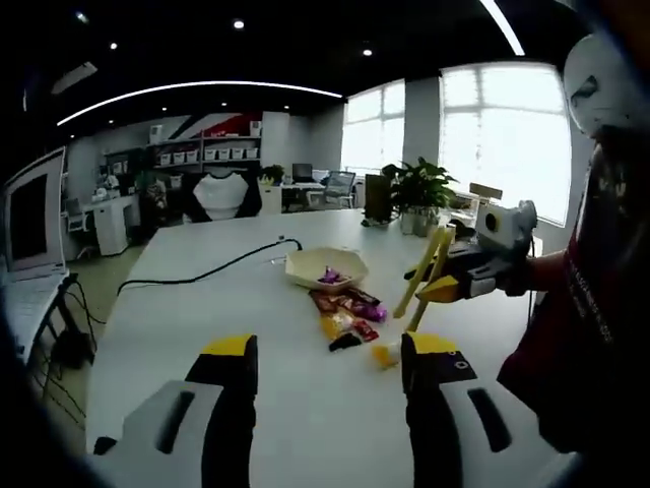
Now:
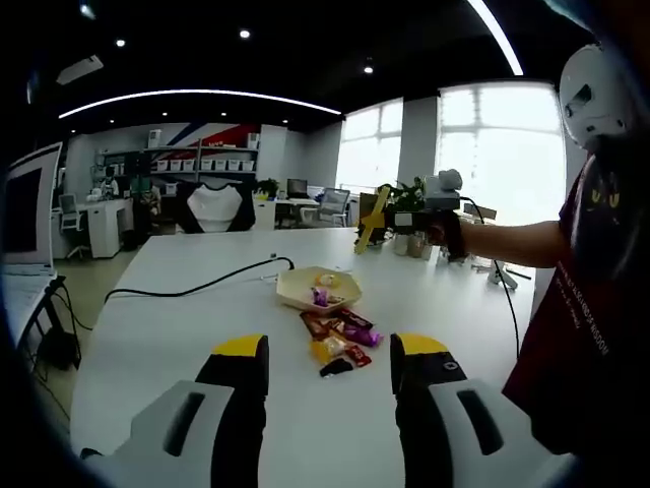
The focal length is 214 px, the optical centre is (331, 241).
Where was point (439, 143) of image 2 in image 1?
[442, 124]
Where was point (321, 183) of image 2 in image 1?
[326, 166]
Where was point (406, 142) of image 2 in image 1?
[410, 123]
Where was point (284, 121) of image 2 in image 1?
[286, 107]
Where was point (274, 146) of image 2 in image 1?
[277, 132]
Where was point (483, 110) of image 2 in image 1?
[486, 90]
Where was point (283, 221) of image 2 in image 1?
[290, 205]
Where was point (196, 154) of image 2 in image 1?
[199, 145]
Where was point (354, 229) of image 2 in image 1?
[361, 210]
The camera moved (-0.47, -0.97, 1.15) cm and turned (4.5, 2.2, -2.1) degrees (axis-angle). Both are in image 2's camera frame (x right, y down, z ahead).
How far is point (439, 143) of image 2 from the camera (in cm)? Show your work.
Match in image 1: (442, 124)
Lens distortion: too large to triangulate
Depth by eye ≈ 229.9 cm
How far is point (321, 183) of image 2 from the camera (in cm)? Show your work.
Match in image 1: (326, 166)
Lens distortion: small
Without the rotation = (326, 166) rotated by (-4.5, -2.2, 2.1) degrees = (320, 184)
Disparity in x = 320 - 321 = -1 px, too small to triangulate
Depth by eye ≈ 477.7 cm
